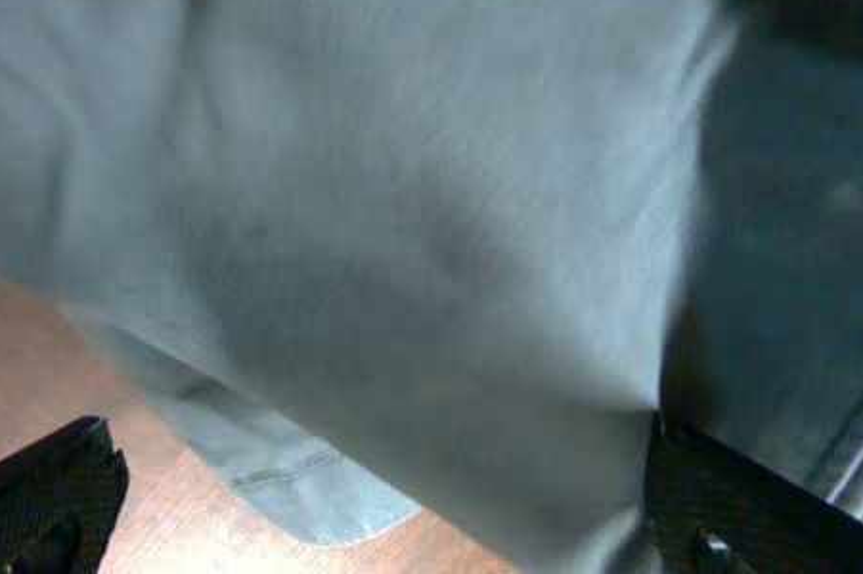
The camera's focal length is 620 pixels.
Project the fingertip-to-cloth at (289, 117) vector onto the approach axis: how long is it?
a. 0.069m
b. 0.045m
a
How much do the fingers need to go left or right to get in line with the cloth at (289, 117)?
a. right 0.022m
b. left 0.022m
b
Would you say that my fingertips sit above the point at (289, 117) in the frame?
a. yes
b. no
b
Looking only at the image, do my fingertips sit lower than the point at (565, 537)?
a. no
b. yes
a
